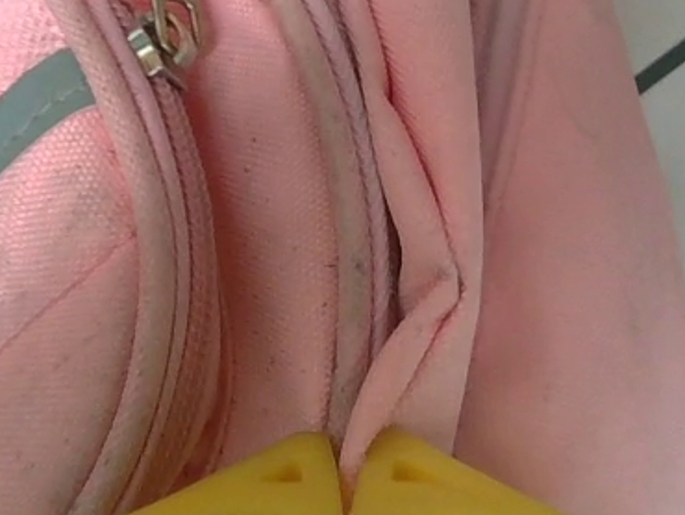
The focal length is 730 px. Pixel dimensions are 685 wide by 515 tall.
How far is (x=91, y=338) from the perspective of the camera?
88mm

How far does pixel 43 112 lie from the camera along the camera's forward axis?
9.0 cm

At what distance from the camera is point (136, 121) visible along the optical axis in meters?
0.087

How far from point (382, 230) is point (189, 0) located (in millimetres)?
40

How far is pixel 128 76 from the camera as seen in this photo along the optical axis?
9.0 centimetres

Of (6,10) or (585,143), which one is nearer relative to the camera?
(6,10)

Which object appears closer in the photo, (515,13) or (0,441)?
(0,441)

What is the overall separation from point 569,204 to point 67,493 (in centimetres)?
8.4

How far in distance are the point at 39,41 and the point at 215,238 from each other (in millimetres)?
34

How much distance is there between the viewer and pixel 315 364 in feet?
0.312

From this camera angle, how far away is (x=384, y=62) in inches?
3.98

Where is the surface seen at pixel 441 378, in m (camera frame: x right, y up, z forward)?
(0.013, -0.016, 0.096)

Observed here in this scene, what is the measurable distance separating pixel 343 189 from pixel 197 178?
1.9 centimetres

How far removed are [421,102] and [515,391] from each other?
4.7 centimetres

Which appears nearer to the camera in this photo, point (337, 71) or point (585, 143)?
point (337, 71)

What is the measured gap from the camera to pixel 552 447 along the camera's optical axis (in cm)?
11.3

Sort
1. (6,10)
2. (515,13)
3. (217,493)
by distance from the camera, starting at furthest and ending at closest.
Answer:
1. (515,13)
2. (6,10)
3. (217,493)

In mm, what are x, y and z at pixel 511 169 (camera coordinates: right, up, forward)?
(27, 14, 117)

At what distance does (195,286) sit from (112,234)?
12mm

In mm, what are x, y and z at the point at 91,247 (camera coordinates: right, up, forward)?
(-30, 1, 88)

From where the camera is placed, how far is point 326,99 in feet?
0.311

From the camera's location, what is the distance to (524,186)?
0.117 m

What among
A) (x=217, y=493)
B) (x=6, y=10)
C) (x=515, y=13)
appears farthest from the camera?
(x=515, y=13)
